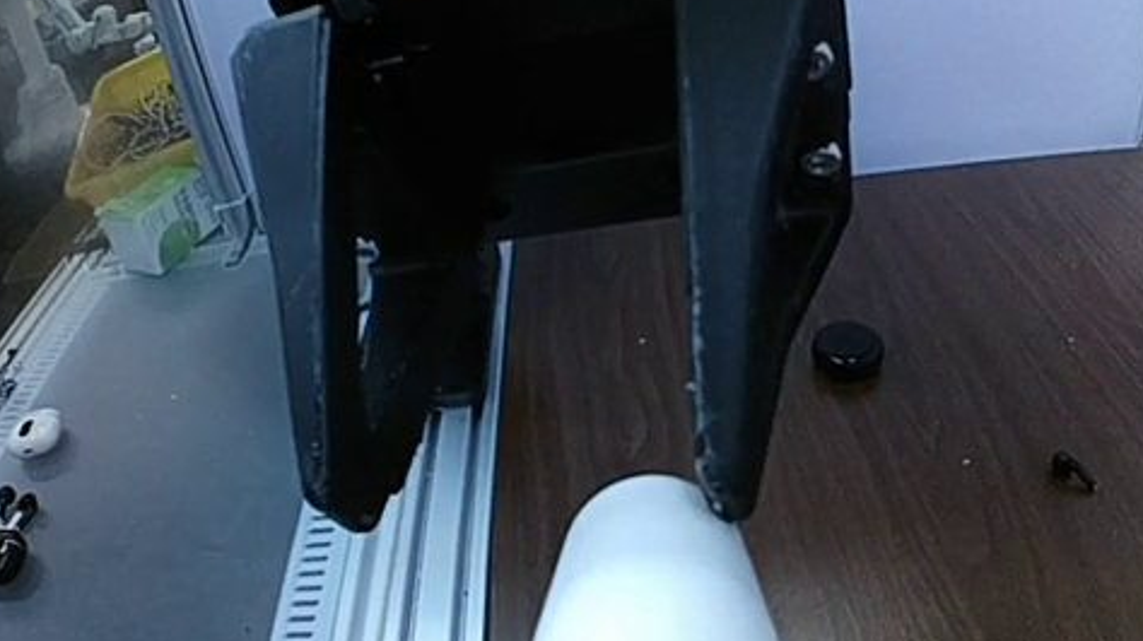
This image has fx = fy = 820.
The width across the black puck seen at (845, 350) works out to 48 millimetres.
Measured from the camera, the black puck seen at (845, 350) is 539 millimetres away.
